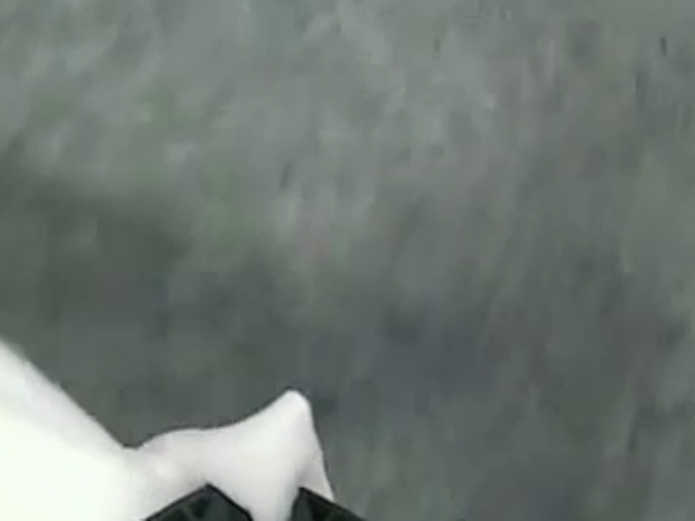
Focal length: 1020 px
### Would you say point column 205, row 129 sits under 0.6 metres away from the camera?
Yes.

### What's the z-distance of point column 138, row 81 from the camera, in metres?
0.24 metres.

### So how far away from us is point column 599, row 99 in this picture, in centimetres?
27 centimetres.

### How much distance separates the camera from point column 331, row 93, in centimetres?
25 centimetres.

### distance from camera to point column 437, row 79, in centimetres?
26 centimetres.

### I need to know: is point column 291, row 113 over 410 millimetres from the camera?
No.

